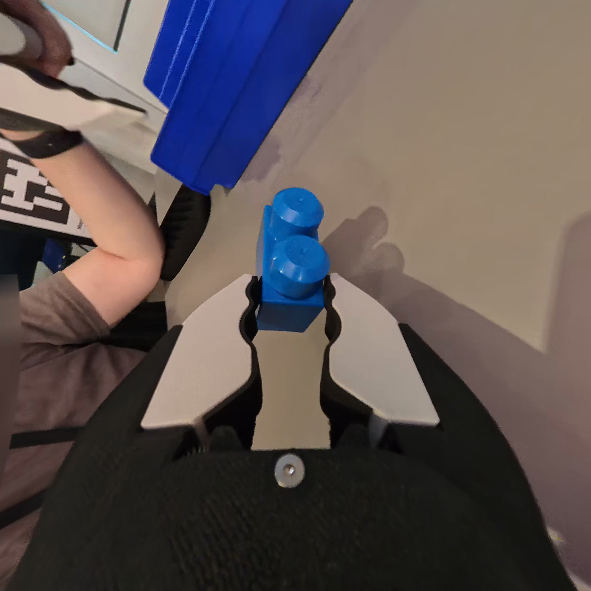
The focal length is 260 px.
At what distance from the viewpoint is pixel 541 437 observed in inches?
4.45

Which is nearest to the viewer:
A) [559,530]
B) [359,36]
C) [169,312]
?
[559,530]

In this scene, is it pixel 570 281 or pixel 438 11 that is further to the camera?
pixel 438 11

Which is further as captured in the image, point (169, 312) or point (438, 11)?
point (169, 312)

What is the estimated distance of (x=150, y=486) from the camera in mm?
48

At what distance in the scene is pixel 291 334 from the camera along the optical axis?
0.749ft

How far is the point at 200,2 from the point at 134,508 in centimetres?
50.8

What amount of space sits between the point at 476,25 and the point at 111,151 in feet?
9.471

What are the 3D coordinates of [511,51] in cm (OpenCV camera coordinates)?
(11.9, -13.4, 14.0)

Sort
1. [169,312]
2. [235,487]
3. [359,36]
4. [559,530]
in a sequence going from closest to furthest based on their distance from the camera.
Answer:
[235,487] → [559,530] → [359,36] → [169,312]

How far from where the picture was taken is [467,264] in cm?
14.1

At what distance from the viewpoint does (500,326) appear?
0.421ft

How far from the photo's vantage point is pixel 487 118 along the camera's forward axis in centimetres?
14.4

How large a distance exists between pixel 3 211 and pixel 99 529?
0.994m

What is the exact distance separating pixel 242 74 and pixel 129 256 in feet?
0.994

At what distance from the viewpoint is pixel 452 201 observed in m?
0.151

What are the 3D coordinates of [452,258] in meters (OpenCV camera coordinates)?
(0.089, -0.022, 0.147)

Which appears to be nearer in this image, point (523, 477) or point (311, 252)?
point (523, 477)

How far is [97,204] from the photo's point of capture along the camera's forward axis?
0.335m

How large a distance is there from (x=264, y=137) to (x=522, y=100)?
24.8 cm

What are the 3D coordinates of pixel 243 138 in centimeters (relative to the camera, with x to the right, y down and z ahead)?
(-6.0, -18.2, 29.4)

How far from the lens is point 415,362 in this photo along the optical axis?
0.079 meters

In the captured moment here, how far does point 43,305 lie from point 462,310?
49.3 cm
